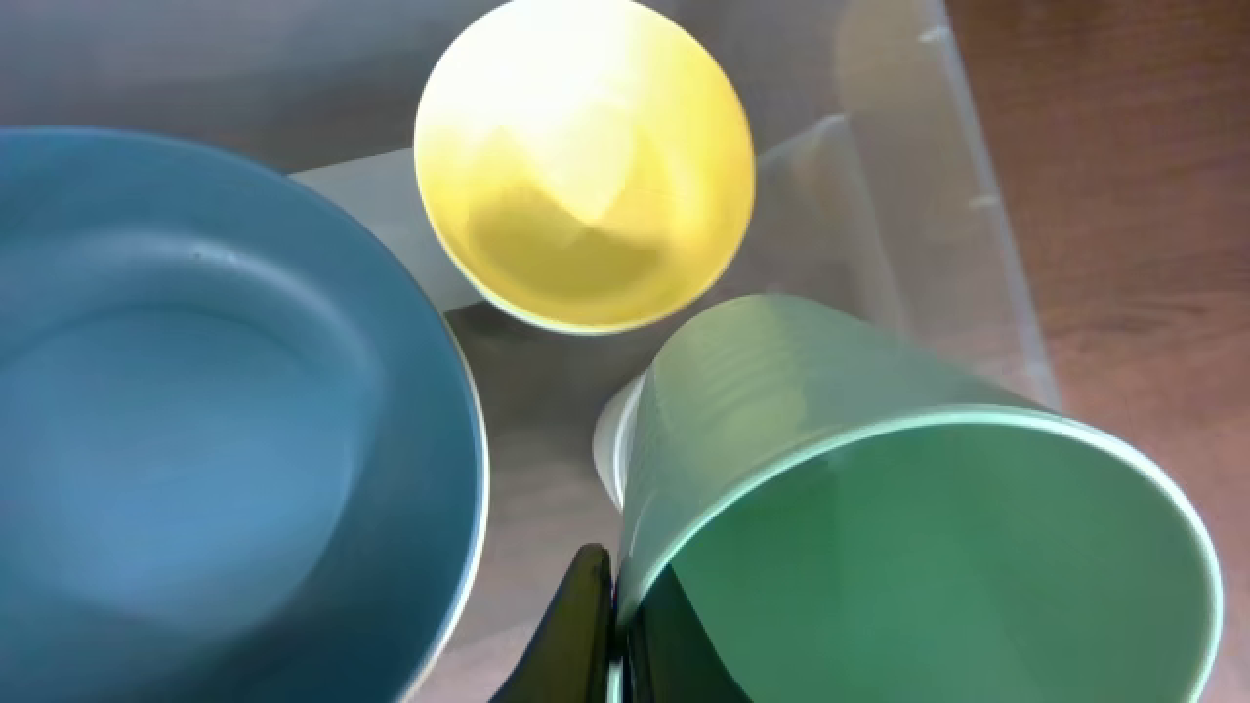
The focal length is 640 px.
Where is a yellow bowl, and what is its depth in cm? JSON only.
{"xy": [583, 135], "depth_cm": 26.5}
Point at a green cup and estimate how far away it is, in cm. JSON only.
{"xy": [930, 547], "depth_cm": 13.5}
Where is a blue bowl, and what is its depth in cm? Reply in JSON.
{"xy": [245, 450], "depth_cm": 22.6}
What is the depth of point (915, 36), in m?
0.349
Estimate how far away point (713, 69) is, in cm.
23.6
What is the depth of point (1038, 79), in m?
0.369
